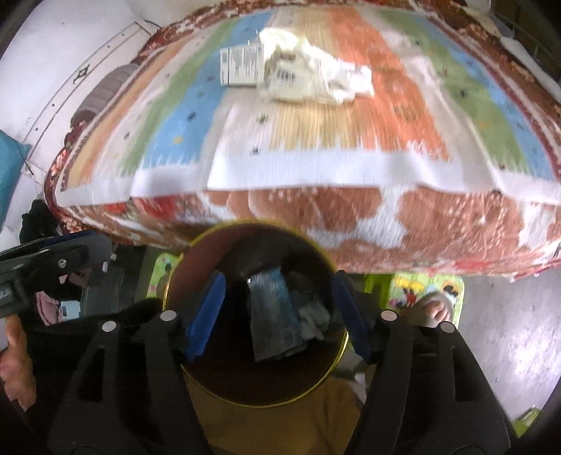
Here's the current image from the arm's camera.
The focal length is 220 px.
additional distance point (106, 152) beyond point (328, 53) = 5.5 centimetres.
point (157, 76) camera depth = 48.1 centimetres.
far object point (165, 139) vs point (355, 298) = Point (165, 139).
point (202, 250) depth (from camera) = 29.5 centimetres.
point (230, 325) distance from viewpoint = 39.0 centimetres.
